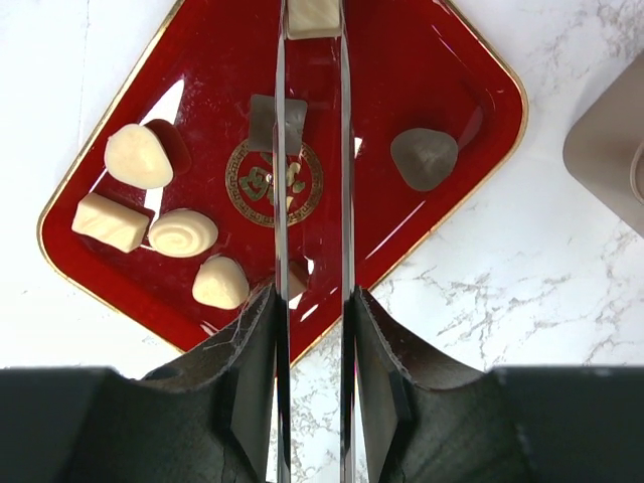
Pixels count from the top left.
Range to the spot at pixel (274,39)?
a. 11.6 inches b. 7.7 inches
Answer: b.
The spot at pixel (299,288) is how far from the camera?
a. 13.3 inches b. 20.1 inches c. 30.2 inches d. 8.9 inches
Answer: d.
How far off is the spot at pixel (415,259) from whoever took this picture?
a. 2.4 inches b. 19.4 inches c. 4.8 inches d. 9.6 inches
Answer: d.
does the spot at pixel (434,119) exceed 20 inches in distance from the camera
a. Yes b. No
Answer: b.
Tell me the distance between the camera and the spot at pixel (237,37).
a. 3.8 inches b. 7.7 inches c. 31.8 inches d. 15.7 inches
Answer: b.
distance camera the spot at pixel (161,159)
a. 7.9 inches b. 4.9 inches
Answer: a.
